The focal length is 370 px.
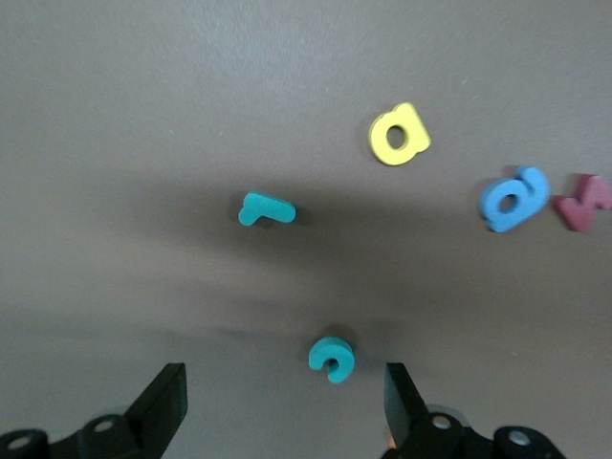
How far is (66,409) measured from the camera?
208 mm

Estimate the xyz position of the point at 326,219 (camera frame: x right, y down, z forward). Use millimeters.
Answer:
(9, -7, 187)

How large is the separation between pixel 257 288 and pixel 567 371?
194 mm

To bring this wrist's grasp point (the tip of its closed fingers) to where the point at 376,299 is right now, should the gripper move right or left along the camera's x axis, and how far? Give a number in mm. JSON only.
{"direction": "right", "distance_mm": 47}

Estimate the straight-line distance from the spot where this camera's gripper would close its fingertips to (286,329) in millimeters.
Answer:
40

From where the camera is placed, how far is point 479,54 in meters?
0.169

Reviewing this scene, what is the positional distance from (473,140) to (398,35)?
61mm

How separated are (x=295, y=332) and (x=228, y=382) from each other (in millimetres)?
50

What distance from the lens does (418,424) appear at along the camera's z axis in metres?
0.108

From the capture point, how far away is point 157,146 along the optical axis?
6.77 inches

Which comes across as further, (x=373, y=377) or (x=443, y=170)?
(x=373, y=377)

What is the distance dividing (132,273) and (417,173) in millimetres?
152

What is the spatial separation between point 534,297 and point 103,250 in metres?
0.232

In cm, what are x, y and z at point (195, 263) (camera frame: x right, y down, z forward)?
(-5.8, 1.5, 18.9)

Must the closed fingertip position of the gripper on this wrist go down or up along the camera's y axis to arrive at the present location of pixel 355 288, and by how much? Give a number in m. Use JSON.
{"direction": "up", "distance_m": 0.033}

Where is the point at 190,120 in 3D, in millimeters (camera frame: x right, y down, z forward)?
(-54, -52, 170)

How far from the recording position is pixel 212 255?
0.188m

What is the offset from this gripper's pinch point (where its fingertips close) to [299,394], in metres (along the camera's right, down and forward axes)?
(0.005, 0.031, 0.051)

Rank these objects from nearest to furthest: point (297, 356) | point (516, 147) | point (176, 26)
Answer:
1. point (176, 26)
2. point (516, 147)
3. point (297, 356)

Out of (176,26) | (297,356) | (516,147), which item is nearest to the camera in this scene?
(176,26)

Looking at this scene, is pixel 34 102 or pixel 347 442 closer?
pixel 34 102

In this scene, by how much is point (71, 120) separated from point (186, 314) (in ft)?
0.353

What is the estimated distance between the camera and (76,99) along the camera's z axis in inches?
6.47

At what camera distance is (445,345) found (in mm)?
212

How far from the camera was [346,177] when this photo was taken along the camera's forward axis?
18.1cm

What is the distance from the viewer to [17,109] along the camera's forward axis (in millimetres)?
164

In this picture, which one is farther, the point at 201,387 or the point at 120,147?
the point at 201,387
